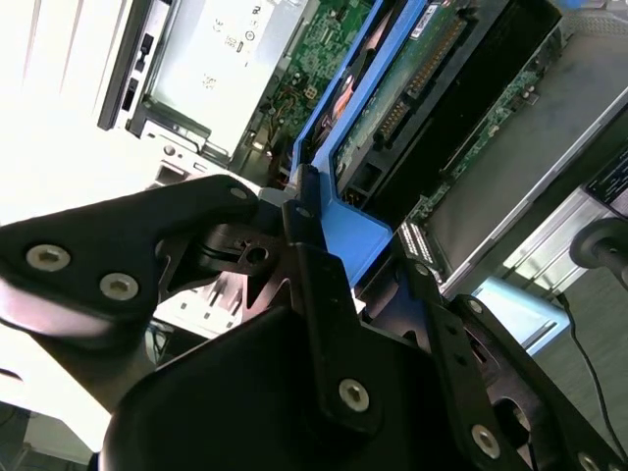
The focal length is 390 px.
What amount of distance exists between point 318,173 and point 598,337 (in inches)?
84.86

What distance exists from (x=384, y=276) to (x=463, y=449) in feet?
0.229

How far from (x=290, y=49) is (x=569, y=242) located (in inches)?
18.10

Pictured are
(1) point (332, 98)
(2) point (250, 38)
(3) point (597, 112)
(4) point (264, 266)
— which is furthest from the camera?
(3) point (597, 112)

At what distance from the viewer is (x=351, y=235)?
0.131 meters

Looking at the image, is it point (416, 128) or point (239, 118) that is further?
point (239, 118)

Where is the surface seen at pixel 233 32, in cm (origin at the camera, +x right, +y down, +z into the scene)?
(-5.7, -14.3, 27.5)

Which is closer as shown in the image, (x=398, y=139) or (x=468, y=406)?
(x=468, y=406)

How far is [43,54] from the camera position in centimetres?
43.0

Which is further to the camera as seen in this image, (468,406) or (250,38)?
(250,38)

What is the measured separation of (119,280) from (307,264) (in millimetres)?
40

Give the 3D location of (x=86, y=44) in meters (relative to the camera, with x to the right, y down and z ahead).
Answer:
(-0.250, -0.209, 0.425)

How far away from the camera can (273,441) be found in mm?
60

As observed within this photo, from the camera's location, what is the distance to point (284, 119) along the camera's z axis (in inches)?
17.34

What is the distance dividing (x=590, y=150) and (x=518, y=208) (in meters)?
0.067

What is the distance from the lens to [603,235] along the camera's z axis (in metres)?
0.527

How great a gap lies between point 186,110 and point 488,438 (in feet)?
0.981

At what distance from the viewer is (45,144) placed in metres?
0.485

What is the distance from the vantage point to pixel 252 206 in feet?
0.356

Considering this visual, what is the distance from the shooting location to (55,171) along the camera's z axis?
502mm

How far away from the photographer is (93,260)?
0.228ft

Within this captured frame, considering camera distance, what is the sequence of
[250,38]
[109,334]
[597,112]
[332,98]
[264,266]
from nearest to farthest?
[109,334]
[264,266]
[332,98]
[250,38]
[597,112]

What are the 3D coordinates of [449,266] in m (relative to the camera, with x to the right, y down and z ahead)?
(0.136, 0.033, 0.386)
